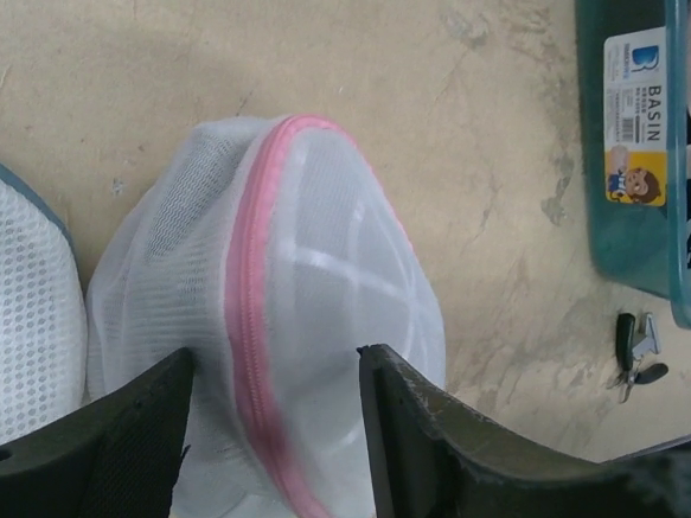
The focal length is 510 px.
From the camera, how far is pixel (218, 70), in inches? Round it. 10 in
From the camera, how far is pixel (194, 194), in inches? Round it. 6 in
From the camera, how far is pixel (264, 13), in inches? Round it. 10 in
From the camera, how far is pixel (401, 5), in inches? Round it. 12 in
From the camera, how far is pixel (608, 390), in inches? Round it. 21 in
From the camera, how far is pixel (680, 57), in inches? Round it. 14 in
